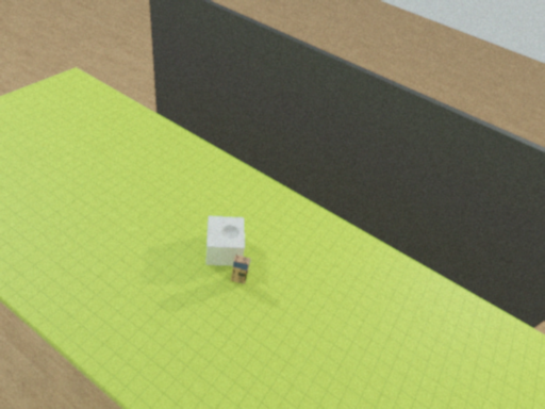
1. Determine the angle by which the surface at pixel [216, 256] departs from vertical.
~0 degrees.
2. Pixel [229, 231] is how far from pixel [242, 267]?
~3.2 inches.
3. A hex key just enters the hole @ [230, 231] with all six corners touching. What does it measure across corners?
~1.2 inches.
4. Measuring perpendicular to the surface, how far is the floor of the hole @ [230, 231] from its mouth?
~0.4 inches.
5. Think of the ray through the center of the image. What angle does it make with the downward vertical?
~44 degrees.
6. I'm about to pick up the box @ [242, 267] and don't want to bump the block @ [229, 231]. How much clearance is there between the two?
~0.8 inches.
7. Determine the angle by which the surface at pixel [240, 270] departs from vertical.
~0 degrees.
